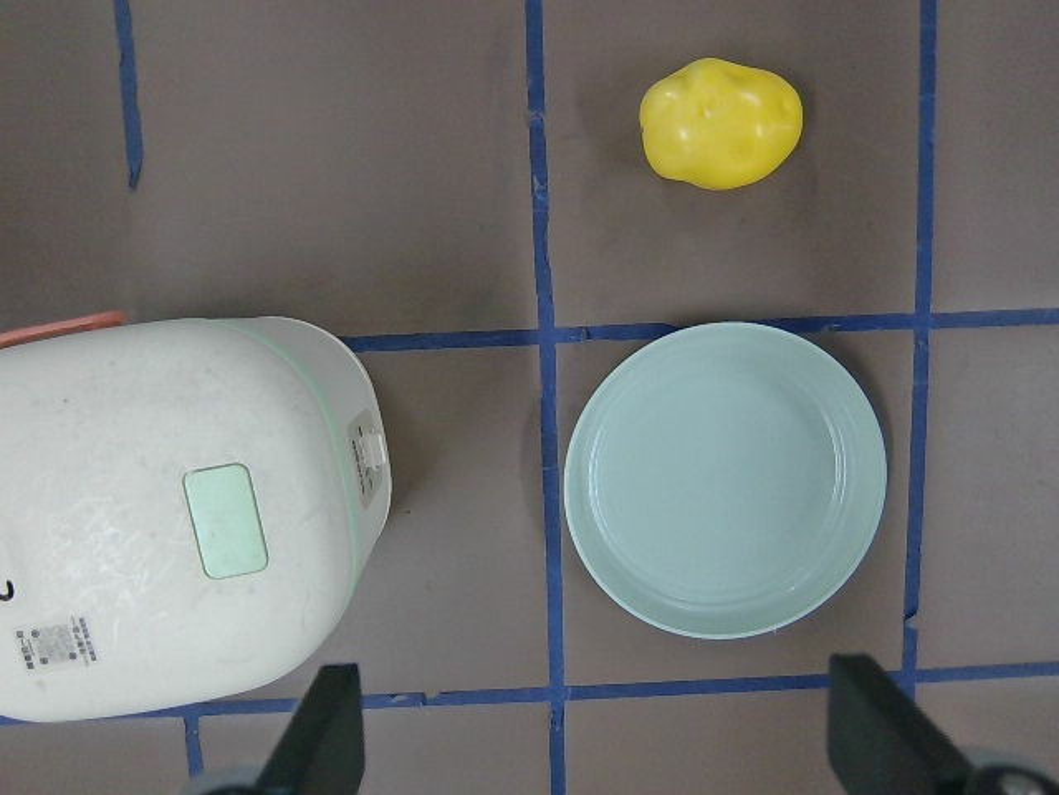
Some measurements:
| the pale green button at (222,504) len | 45mm |
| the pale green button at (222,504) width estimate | 26mm |
